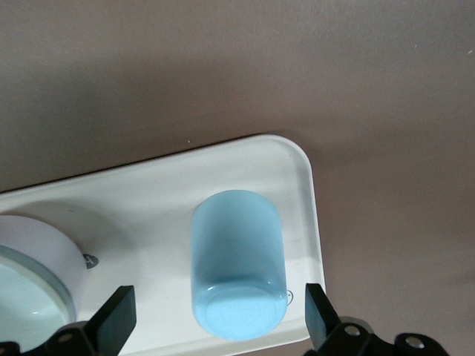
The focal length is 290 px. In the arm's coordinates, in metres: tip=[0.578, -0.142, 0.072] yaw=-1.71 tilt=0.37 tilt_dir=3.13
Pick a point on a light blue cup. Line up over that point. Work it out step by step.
Light blue cup: pixel (238, 262)
Going straight down, the gripper lands at: (221, 289)
Gap right in the picture: about 0.010 m
Gap up in the picture: about 0.015 m
Picture right, in the arm's axes = (cos(yaw), sin(yaw)) = (cos(-1.71), sin(-1.71)) = (-0.139, -0.990)
Picture up, in the arm's axes = (-sin(yaw), cos(yaw)) = (0.990, -0.139)
Move = gap right * picture right + gap up * picture up = 0.010 * (-0.139, -0.990) + 0.015 * (0.990, -0.139) = (0.013, -0.012) m
New position = tip + move = (0.578, -0.142) + (0.013, -0.012) = (0.591, -0.154) m
Distance to move = sqrt(0.013^2 + (-0.012)^2) = 0.018 m
Lined up already (within 0.02 m)? 0.018 < 0.02, so yes
